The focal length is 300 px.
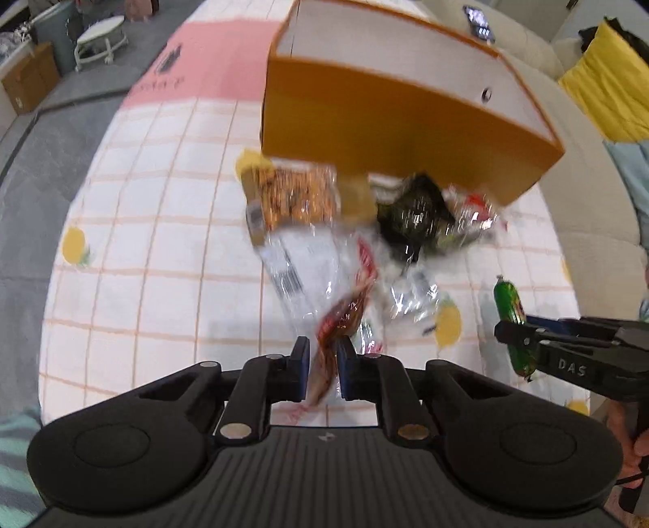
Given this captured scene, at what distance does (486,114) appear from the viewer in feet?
0.66

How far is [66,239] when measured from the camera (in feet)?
0.68

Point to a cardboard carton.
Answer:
(29,79)

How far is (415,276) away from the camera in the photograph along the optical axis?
23.8cm

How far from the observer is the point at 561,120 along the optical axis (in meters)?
0.51

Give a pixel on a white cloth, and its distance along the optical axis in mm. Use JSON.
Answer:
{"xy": [162, 252], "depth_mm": 222}

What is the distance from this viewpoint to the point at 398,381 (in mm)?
83

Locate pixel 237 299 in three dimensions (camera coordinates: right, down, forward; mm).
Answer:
(-67, 22, 222)

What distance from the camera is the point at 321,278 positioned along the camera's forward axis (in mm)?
233

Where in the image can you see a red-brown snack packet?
[340, 320]

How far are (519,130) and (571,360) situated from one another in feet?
0.65

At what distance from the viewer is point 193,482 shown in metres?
0.04

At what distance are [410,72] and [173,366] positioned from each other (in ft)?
1.52

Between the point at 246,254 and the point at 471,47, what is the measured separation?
40.8 cm

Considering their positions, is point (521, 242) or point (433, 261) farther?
point (521, 242)

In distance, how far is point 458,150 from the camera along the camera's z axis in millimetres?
247

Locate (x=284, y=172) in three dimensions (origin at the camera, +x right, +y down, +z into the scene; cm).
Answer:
(-3.6, -8.5, 25.2)

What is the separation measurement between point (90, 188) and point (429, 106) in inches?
12.80

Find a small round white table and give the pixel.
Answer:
(101,39)

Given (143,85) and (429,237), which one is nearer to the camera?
(429,237)
